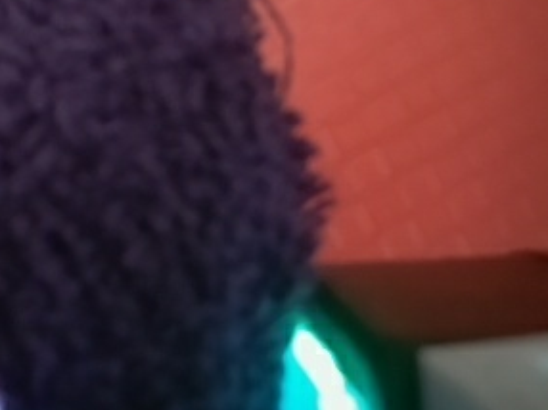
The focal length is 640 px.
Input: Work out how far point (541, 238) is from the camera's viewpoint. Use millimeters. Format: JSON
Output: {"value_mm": 154}
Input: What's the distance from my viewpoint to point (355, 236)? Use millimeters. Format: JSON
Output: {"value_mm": 139}
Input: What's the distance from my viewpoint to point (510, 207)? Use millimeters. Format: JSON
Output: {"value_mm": 151}
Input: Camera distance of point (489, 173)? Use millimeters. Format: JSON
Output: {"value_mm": 149}
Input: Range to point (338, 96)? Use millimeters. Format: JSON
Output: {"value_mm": 136}
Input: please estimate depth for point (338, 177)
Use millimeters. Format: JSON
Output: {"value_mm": 137}
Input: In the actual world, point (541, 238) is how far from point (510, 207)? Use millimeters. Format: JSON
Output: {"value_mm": 11}
